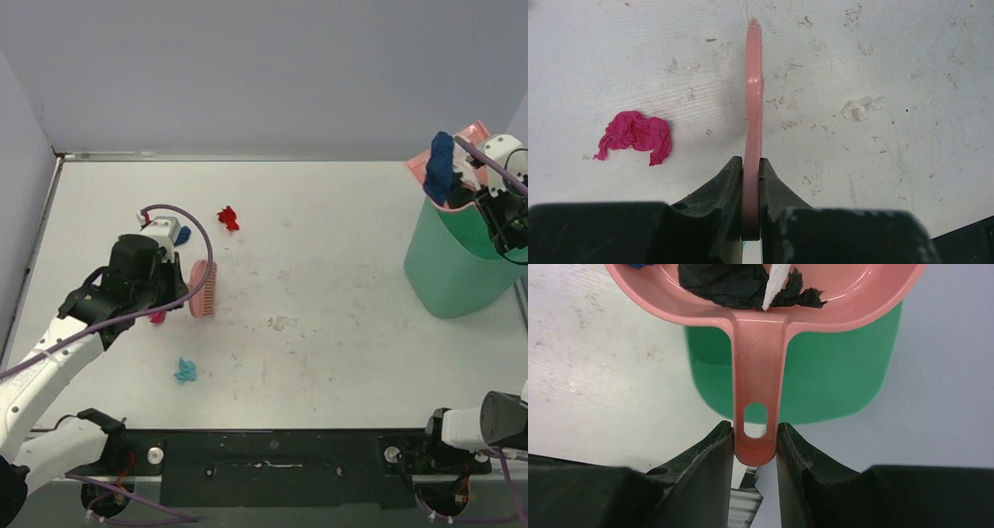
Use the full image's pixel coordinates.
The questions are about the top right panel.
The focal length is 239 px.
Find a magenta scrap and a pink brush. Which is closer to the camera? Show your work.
Magenta scrap: pixel (636, 135), depth ≈ 26.3 cm
Pink brush: pixel (752, 99), depth ≈ 15.1 cm
Depths: 15.1 < 26.3
Closer to the camera: pink brush
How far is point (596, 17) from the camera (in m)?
0.257
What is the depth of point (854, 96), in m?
0.326
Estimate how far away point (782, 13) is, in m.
0.299
